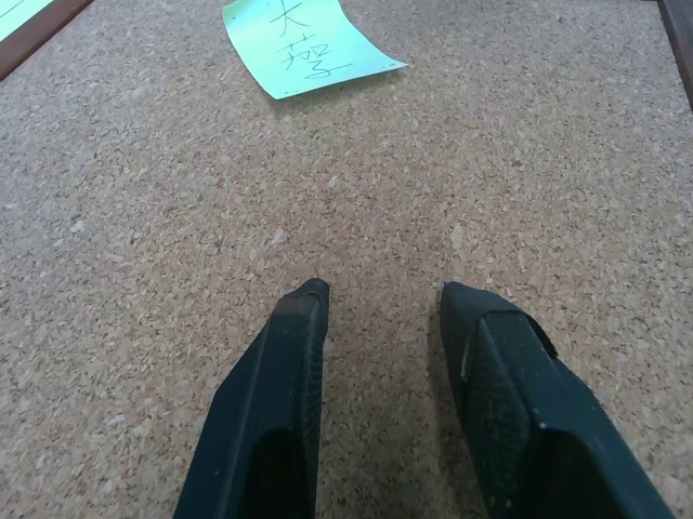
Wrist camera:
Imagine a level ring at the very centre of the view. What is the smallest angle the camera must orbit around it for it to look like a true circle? around 34 degrees
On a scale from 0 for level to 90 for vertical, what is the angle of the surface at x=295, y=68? around 2 degrees
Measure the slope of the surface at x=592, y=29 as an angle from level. around 0 degrees
